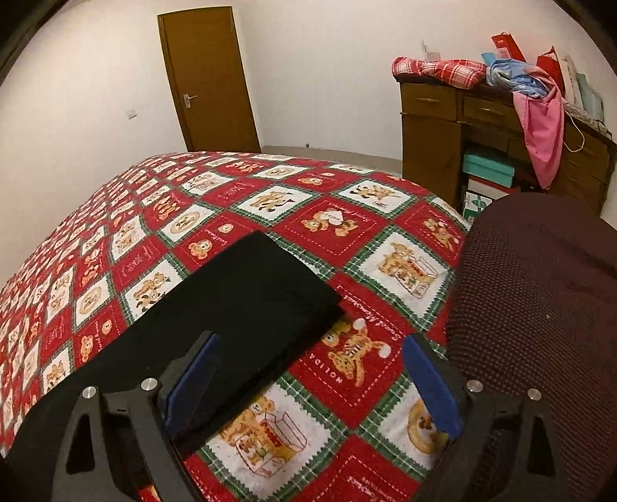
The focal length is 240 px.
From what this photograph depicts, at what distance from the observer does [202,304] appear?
19.1cm

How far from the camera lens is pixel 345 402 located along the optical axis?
0.139 m

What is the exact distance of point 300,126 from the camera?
7.626ft

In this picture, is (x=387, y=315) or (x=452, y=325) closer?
(x=452, y=325)

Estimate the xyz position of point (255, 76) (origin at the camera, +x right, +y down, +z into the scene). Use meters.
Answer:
(-0.604, -2.005, 2.182)

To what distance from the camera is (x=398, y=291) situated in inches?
7.96

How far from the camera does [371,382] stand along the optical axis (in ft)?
0.490

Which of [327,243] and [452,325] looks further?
[327,243]

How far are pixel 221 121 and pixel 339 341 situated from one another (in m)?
2.732

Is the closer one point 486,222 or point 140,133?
point 486,222

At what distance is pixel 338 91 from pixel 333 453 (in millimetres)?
2352

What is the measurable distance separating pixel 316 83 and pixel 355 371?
2.417 m

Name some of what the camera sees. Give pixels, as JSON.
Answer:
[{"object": "dark chair", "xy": [543, 310]}]

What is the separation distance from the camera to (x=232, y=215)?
314mm

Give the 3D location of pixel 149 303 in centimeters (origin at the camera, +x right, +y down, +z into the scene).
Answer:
(-17.5, 5.4, 21.9)

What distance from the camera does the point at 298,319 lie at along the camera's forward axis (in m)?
0.170

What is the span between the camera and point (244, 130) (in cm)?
250.9

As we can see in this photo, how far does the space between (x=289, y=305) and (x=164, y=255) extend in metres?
0.210
